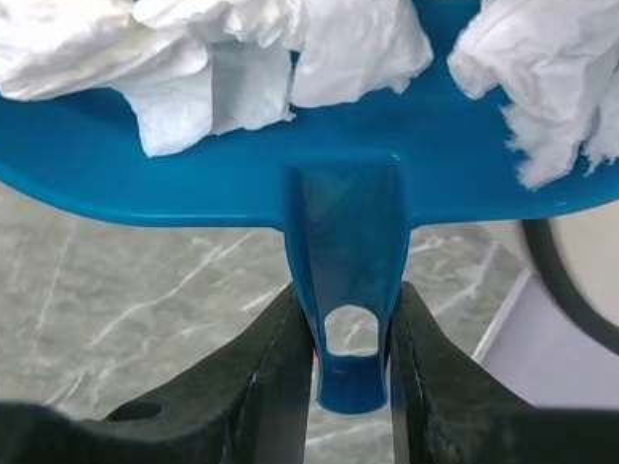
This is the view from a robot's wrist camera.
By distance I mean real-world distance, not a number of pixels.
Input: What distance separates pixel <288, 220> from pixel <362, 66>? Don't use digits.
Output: Three centimetres
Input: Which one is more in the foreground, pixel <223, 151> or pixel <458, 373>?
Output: Pixel <458, 373>
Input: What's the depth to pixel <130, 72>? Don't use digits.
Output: Nine centimetres
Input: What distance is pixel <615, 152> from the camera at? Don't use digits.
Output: Ten centimetres
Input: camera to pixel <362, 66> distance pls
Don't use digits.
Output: Nine centimetres
